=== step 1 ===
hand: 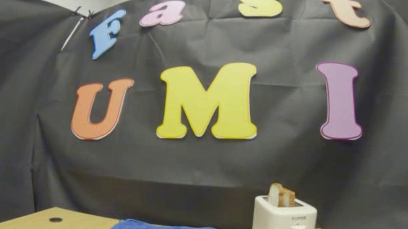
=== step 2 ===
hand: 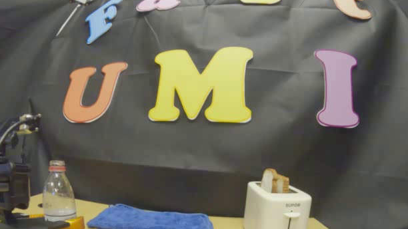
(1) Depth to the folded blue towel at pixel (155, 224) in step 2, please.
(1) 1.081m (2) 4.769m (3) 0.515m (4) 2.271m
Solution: 3
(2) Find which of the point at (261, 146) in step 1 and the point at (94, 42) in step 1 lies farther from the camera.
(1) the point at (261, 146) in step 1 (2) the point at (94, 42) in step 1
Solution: 2
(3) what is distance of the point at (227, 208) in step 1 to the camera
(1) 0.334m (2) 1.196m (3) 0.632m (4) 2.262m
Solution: 3
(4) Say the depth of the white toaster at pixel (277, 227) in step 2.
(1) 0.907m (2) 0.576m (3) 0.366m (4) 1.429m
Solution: 3
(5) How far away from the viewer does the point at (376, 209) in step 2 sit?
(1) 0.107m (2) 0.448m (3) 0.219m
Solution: 2
